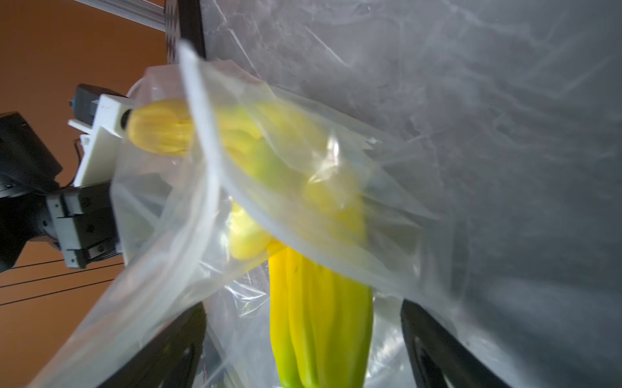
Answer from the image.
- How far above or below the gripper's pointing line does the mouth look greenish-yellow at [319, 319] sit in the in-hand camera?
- Down: 0.5 cm
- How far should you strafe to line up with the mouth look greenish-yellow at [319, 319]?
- Right: 0.6 cm
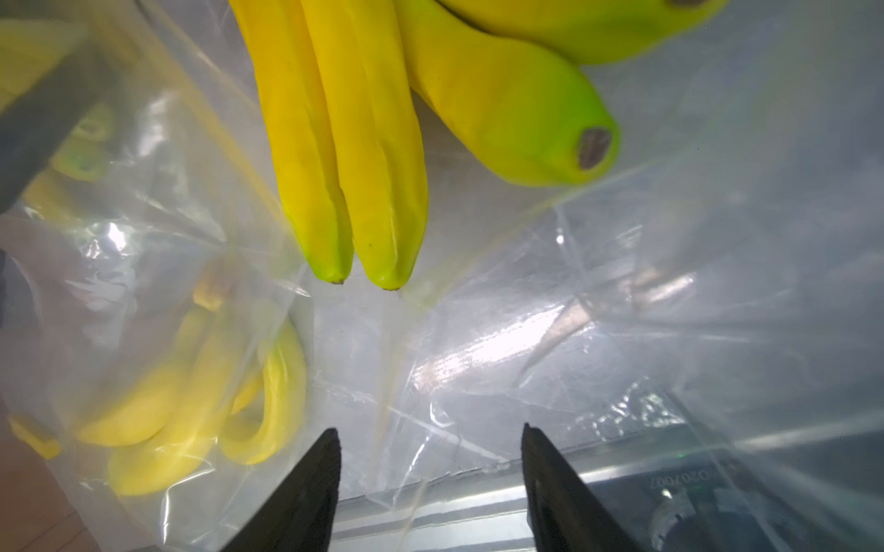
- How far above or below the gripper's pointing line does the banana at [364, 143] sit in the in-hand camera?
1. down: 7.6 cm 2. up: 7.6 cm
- 2
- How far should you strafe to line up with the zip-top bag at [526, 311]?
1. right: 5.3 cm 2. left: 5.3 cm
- 1
